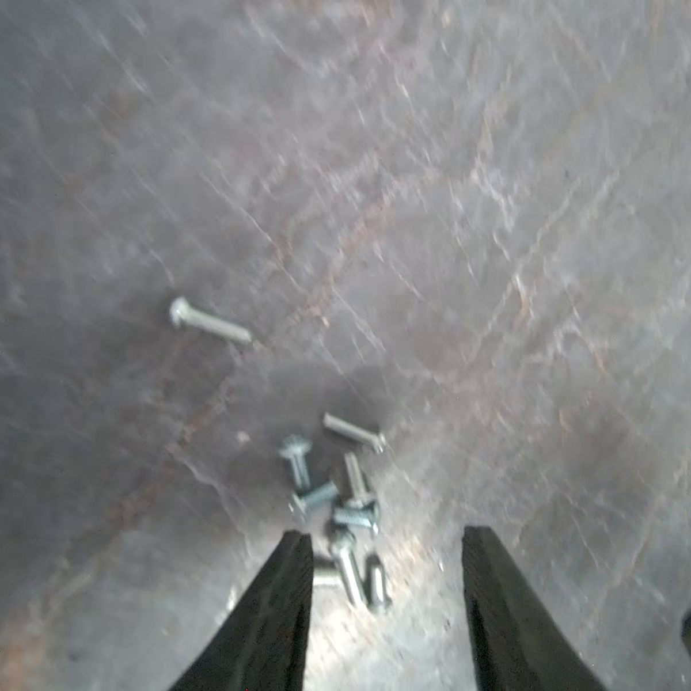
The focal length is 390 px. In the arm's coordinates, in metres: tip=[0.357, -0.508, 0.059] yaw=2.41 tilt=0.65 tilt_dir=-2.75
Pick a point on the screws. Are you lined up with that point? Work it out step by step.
Screws: at (357, 519)
Where the gripper would land if it went straight down: (346, 504)
Gap right in the picture ≈ 0.003 m
Gap up in the picture ≈ -0.005 m
Picture right, in the arm's axes = (cos(yaw), sin(yaw)) = (cos(2.41), sin(2.41)) = (-0.744, 0.668)
Picture up, in the arm's axes = (-sin(yaw), cos(yaw)) = (-0.668, -0.744)
Move = gap right × picture right + gap up × picture up = 0.003 × (-0.744, 0.668) + (-0.005) × (-0.668, -0.744) = (0.001, 0.006) m
Target = tip + move = (0.357, -0.508) + (0.001, 0.006) = (0.358, -0.502) m
Distance to move = √(0.001² + 0.006²) = 0.006 m
Lined up (within 0.02 m)? 0.006 < 0.02, so yes
